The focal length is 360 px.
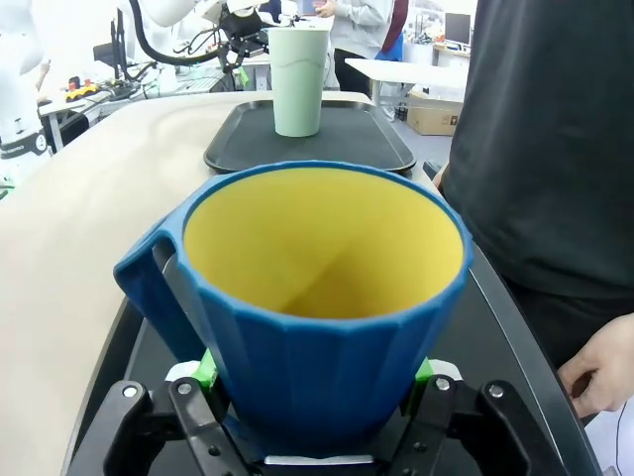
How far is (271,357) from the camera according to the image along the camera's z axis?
0.070 meters

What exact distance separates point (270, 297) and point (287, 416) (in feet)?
0.188

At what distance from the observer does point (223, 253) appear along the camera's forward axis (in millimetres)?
111

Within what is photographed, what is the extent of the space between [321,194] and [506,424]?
93 mm

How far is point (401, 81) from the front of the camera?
1.135m

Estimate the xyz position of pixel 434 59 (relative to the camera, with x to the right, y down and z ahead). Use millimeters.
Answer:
(1445, -2292, 3877)

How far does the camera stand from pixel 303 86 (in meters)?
0.474

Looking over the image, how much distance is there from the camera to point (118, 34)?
171.4 cm

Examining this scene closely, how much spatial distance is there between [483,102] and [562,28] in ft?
0.507

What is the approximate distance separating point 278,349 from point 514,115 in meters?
0.323

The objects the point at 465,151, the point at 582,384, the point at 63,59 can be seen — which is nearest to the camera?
the point at 582,384

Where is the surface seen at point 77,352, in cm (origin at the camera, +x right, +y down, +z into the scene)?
(-16.2, 7.3, 19.6)

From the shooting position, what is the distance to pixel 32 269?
26.3 cm

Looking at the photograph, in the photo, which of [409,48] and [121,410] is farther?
[409,48]

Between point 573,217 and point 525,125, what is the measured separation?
9.4 centimetres

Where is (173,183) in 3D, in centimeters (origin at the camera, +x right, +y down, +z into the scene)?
(-17.1, -7.2, 39.8)

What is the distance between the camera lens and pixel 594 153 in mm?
231

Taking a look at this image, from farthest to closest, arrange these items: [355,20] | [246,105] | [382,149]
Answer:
[355,20]
[246,105]
[382,149]

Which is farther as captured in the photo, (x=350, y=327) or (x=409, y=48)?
(x=409, y=48)

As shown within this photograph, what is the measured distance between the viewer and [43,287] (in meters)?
0.244

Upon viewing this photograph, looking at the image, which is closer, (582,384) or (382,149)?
(582,384)

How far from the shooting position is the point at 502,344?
210 millimetres

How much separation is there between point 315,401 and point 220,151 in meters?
0.442
